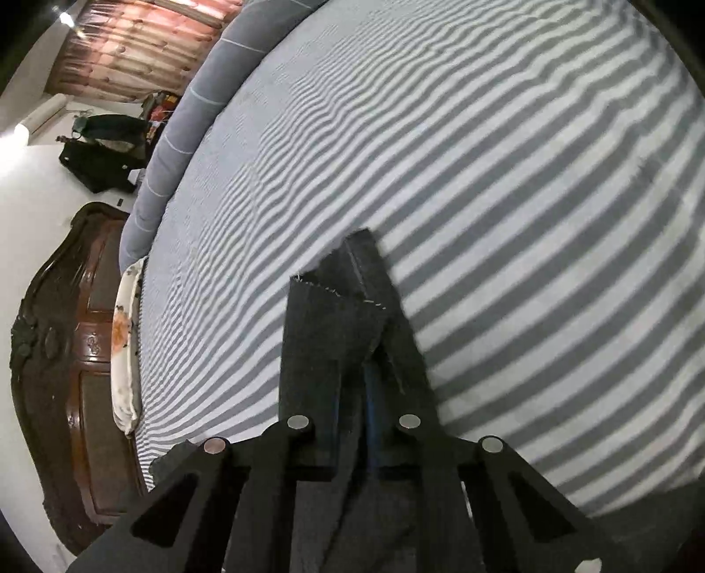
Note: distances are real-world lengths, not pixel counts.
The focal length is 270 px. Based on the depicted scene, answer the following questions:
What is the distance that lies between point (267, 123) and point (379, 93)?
0.19 metres

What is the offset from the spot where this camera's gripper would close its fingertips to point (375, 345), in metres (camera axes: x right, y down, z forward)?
(0.010, -0.016, -0.009)

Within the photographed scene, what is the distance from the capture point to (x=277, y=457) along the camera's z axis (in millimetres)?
62

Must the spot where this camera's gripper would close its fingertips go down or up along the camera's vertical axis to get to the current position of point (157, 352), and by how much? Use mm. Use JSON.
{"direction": "down", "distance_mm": 70}

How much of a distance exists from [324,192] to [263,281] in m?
0.08

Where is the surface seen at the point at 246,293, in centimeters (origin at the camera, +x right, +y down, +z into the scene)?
(-8.8, -0.5, 21.8)

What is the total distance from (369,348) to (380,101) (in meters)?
0.17

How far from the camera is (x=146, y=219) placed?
29.53 inches

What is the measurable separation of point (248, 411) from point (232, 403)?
29 mm

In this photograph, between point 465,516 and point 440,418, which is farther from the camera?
point 440,418

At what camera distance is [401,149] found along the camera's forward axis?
13.8 centimetres

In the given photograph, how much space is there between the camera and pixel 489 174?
103mm

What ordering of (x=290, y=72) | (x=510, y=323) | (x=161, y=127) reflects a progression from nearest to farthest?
(x=510, y=323) → (x=290, y=72) → (x=161, y=127)

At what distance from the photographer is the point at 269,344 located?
0.607ft

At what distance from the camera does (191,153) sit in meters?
0.63

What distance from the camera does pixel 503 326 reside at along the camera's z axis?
0.304ft

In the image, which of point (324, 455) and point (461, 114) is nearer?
point (324, 455)

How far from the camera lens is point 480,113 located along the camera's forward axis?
10.7 centimetres

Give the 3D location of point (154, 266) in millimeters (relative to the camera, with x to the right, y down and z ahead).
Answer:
(-570, -94, 632)

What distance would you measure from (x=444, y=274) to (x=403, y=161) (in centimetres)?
7.0

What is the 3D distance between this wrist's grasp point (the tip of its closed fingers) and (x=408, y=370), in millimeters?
30

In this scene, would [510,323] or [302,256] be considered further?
[302,256]

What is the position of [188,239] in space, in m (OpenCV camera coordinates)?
(-0.274, -0.100, 0.390)

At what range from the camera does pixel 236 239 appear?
0.827 ft

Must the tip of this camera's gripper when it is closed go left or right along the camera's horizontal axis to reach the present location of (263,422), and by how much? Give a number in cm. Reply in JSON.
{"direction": "left", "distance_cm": 6.6}

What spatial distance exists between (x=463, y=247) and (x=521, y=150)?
5.7cm

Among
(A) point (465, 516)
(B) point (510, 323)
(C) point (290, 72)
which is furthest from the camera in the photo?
(C) point (290, 72)
